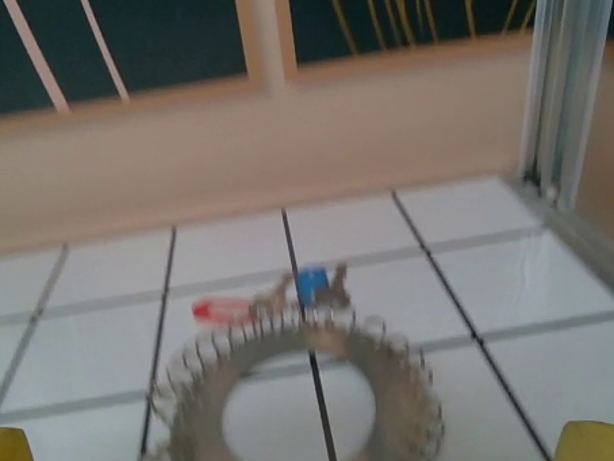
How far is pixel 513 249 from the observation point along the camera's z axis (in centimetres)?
39.5

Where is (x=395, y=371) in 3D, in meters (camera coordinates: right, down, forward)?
(0.050, 0.080, 0.304)

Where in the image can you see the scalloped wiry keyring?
(403, 427)

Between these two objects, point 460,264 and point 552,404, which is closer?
point 552,404

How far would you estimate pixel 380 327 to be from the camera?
0.340 m

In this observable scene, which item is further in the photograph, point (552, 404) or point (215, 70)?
point (215, 70)

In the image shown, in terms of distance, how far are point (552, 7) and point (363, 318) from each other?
316 millimetres

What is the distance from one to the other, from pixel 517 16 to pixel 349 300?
0.295 metres

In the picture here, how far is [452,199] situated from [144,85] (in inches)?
11.13

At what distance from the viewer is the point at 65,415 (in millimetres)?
303

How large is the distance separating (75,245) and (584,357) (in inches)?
16.12

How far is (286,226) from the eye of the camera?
1.518ft

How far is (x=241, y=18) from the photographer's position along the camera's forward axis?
443mm

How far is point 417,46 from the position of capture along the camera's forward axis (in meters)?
0.474

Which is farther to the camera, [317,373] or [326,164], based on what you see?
[326,164]

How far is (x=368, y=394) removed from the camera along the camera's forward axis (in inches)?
11.64

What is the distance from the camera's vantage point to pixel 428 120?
1.672 ft

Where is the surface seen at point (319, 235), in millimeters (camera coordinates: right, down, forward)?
(10, 5, 442)
